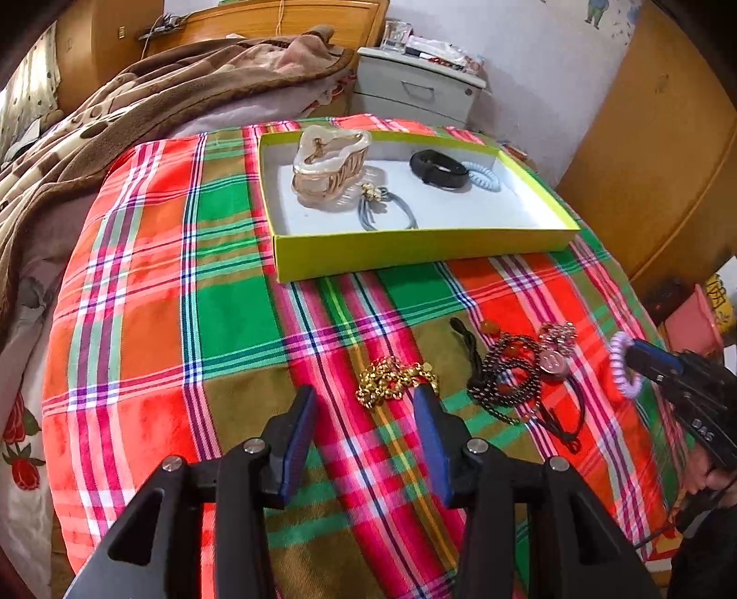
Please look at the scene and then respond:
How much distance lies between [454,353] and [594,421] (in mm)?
124

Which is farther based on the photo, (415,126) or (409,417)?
(415,126)

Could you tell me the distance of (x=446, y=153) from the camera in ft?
0.930

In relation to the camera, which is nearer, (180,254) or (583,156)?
(180,254)

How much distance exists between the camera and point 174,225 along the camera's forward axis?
0.169 m

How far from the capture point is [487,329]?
0.164 meters

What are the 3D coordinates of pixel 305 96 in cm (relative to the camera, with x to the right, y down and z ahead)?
(-15.2, -50.4, 56.2)

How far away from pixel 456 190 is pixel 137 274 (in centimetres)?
27.9

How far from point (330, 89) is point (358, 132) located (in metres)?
0.721

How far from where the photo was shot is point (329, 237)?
0.138m

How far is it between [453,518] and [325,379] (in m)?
0.093

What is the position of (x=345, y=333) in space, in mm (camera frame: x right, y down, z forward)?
(-12, 18, 146)

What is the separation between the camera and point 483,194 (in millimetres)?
269

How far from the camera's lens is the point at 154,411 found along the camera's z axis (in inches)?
3.88

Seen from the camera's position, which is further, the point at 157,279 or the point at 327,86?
the point at 327,86

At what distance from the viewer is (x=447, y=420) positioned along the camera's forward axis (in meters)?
0.089

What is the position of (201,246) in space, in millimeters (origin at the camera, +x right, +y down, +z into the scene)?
(-110, -37, 163)

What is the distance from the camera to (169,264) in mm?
150

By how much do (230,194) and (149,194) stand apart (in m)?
0.080

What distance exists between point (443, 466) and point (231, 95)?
607mm

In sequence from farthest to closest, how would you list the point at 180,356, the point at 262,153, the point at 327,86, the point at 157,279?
1. the point at 327,86
2. the point at 262,153
3. the point at 157,279
4. the point at 180,356

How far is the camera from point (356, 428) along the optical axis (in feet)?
0.393

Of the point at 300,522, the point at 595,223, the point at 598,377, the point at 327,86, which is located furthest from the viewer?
the point at 595,223
